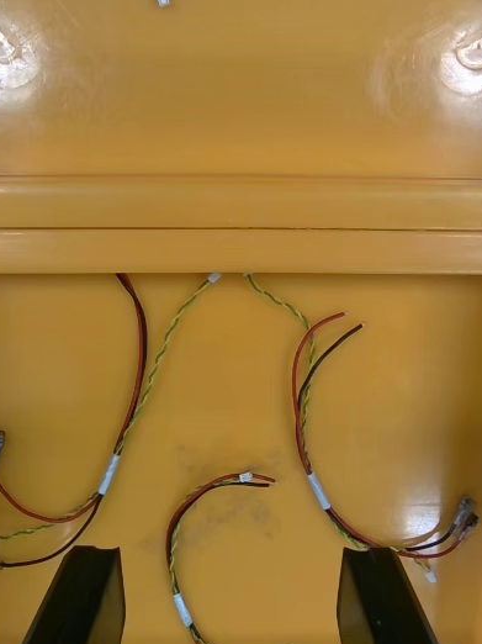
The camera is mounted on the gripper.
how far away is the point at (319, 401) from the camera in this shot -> 251 mm
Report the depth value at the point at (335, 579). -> 279 mm
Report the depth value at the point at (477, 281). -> 239 mm
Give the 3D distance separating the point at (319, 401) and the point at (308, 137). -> 128 mm
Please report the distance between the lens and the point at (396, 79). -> 213 mm
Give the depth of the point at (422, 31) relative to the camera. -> 208 mm
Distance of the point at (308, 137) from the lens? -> 218 mm
